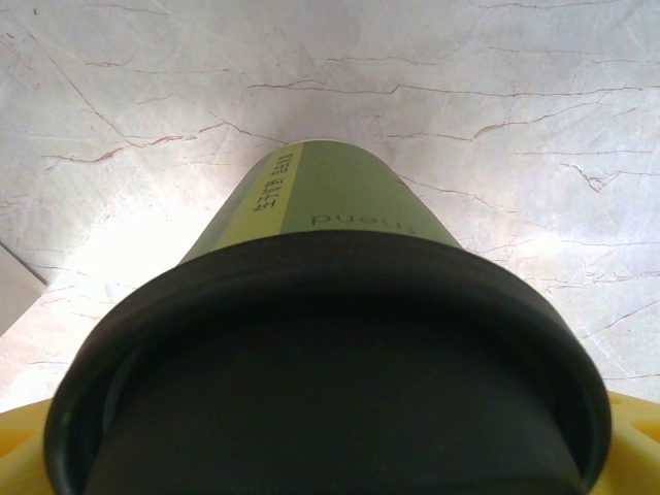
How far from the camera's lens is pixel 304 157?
0.394 ft

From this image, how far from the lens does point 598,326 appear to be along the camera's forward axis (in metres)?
0.196

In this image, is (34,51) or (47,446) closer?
(47,446)

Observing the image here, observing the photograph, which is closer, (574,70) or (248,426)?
(248,426)

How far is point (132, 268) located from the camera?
173mm

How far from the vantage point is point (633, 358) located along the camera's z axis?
20.8 cm

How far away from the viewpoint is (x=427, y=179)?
15.6 centimetres

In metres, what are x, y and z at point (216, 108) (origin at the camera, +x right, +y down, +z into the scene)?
(-0.038, -0.049, 0.141)

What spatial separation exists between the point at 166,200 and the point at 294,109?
0.201ft

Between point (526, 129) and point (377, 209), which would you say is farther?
point (526, 129)

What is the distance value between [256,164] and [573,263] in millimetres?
143

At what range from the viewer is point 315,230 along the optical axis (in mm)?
61

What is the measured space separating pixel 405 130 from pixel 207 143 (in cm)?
7.2

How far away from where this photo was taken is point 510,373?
6.1cm

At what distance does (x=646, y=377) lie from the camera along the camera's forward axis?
0.216 m

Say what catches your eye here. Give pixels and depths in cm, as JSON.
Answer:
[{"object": "takeout coffee", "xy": [330, 217], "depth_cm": 7.1}]

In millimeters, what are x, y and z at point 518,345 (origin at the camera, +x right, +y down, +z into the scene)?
(31, 16, 65)

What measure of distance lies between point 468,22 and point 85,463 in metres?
0.153
